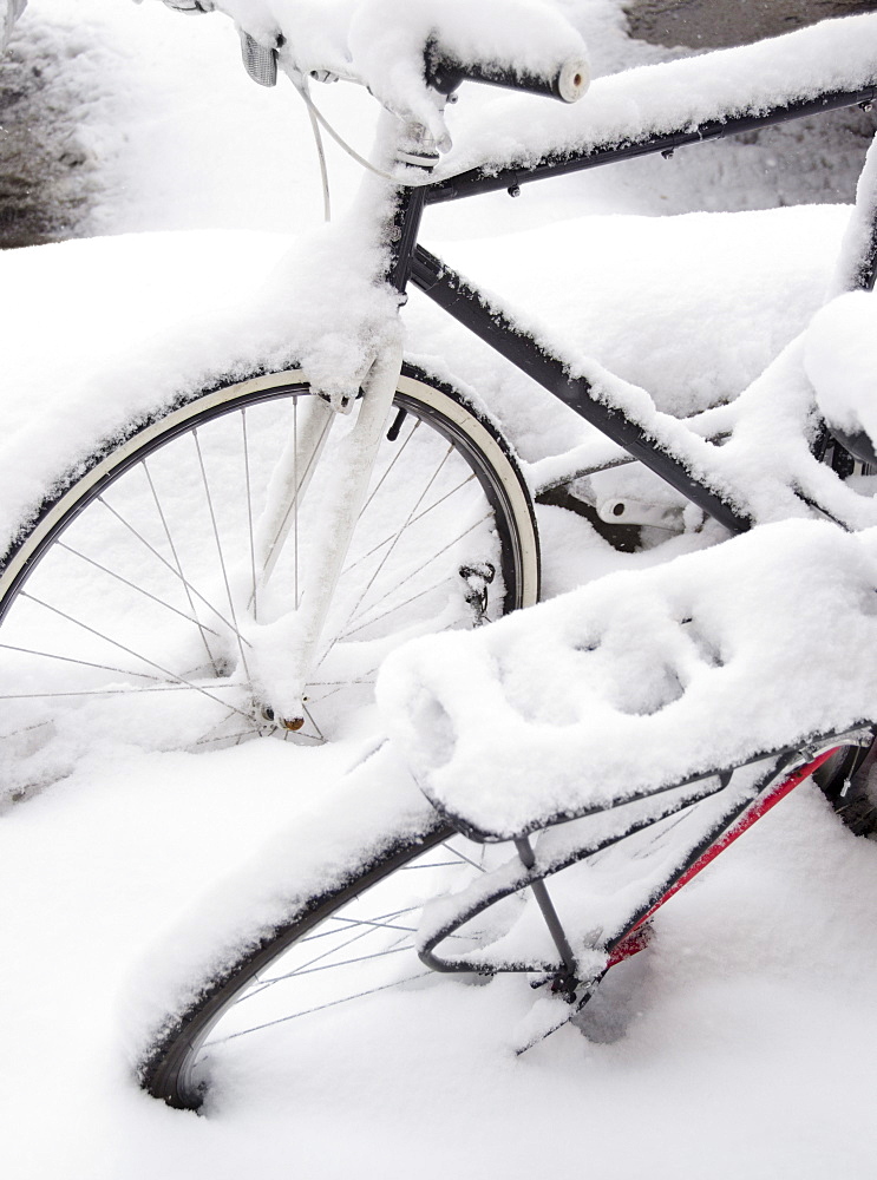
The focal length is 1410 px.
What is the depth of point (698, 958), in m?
1.194
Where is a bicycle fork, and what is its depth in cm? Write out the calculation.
Location: (335, 535)
Opposite edges: (268, 715), (399, 340)
Size in pixels = √((399 − 268)² + (715 − 340)²) = 397 px
True size ≈ 39.0 cm
Distance = focal length × true size ÷ size in pixels = 1410 × 39.0 ÷ 397 = 138.5 cm
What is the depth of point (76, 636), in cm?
161.1
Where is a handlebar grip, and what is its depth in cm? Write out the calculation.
Location: (506, 77)
Opposite edges: (426, 70), (588, 83)
Size in pixels = √((588 − 426)² + (83 − 70)²) = 163 px
True size ≈ 13.3 cm
Distance = focal length × true size ÷ size in pixels = 1410 × 13.3 ÷ 163 = 115.0 cm
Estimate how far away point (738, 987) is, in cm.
116.8
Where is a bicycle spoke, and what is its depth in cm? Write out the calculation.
Location: (218, 549)
Opposite edges: (195, 431), (247, 676)
Size in pixels = √((247 − 195)² + (676 − 431)²) = 250 px
True size ≈ 26.3 cm
Distance = focal length × true size ÷ size in pixels = 1410 × 26.3 ÷ 250 = 148.3 cm
